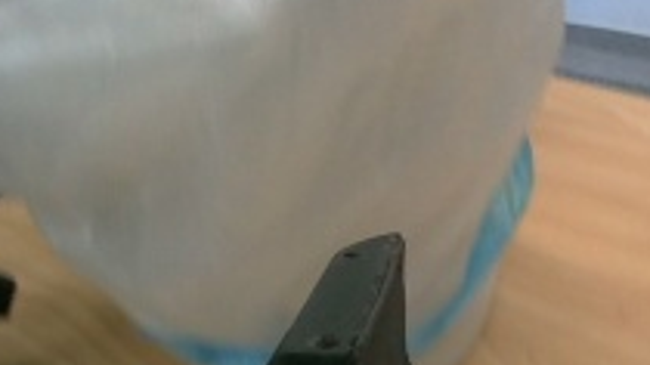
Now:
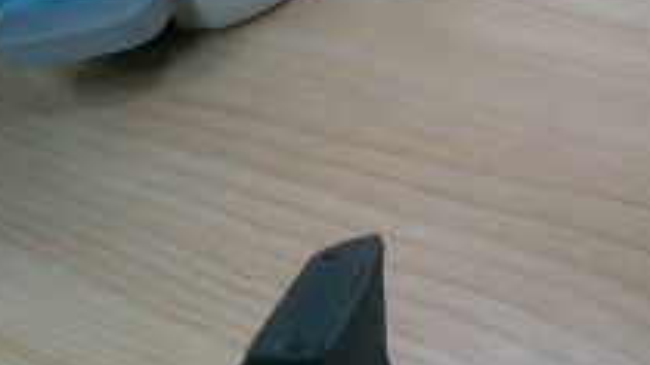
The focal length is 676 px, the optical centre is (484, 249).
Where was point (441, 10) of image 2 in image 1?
out of view
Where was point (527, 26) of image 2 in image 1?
out of view
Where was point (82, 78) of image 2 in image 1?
out of view
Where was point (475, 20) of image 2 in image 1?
out of view
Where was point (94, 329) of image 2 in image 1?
out of view
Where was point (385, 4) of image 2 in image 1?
out of view
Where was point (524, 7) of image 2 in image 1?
out of view
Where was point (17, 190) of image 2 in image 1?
out of view
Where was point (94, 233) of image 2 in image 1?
out of view
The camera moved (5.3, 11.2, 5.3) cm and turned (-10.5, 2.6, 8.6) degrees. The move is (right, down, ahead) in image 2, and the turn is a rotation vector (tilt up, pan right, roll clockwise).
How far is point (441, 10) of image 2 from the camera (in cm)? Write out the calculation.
Same point in image 1: out of view, so can't triangulate
Estimated depth ≈ 25.9 cm
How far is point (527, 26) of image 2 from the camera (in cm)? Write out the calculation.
Same point in image 1: out of view, so can't triangulate
Estimated depth ≈ 24.2 cm
